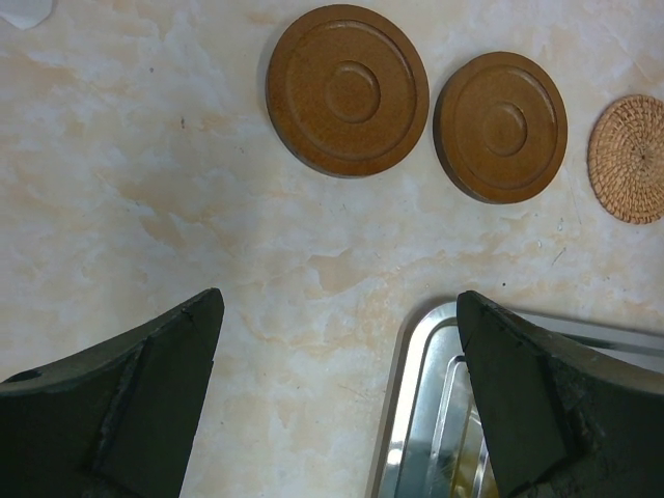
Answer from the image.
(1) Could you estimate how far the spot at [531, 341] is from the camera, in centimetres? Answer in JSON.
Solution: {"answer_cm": 9.4}
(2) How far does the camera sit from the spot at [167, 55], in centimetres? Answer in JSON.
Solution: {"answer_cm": 24.1}
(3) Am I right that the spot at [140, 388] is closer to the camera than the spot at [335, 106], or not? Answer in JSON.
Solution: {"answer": true}
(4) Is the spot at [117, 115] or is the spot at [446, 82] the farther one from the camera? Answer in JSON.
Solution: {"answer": "spot at [446, 82]"}
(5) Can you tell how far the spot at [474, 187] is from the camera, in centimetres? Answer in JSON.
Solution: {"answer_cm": 29.0}
